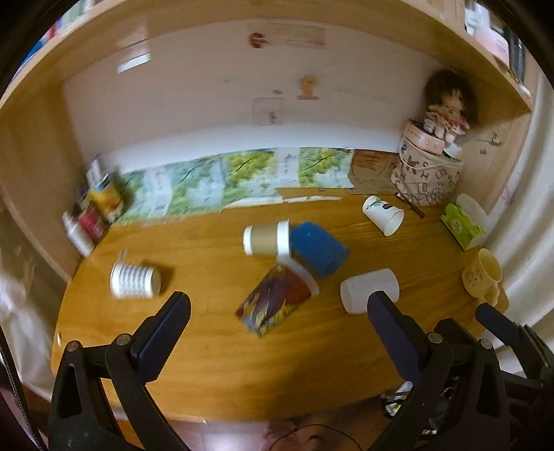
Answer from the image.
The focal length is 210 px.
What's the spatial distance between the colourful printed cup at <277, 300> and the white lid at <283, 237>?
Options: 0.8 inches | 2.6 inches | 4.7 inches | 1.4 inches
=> 4.7 inches
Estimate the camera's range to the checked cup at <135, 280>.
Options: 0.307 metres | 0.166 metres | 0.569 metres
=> 0.307 metres
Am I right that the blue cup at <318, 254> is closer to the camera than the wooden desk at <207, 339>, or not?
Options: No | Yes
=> No
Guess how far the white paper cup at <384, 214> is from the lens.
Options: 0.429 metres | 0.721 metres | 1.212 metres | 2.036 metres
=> 0.429 metres
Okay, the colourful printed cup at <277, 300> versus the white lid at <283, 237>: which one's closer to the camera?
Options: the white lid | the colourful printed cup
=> the colourful printed cup
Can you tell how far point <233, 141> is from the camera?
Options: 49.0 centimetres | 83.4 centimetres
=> 49.0 centimetres
